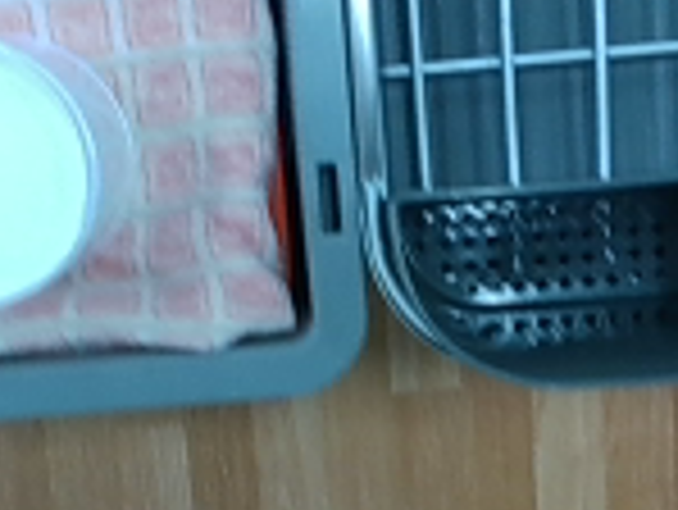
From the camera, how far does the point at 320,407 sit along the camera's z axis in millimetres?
530

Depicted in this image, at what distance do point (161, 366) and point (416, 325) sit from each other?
7.6 centimetres

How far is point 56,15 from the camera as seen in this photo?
417mm

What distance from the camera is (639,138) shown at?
1.579 ft

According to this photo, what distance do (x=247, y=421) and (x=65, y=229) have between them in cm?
19.9

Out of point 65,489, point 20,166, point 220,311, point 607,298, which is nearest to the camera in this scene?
point 20,166

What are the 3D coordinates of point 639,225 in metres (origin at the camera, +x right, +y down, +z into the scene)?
(0.101, -0.010, 0.473)

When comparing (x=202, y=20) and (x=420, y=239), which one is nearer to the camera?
(x=202, y=20)

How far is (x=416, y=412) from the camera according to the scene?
0.531 metres

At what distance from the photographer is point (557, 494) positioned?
1.765ft

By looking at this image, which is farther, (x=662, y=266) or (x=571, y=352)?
(x=662, y=266)

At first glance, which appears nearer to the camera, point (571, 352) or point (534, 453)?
point (571, 352)

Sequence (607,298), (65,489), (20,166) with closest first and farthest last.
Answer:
(20,166) → (607,298) → (65,489)

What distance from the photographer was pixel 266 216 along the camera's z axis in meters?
0.412

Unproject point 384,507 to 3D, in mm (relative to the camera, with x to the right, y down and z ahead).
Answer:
(18, 98, 537)

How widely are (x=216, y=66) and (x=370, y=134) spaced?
2.06 inches

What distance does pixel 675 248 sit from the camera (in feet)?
1.549

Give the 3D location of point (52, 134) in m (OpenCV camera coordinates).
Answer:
(-0.071, -0.030, 0.349)

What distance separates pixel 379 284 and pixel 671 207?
12.3 centimetres

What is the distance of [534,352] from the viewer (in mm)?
411

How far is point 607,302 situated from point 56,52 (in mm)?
198

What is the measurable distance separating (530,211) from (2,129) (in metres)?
0.195

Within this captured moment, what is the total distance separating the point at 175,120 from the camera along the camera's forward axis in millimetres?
420
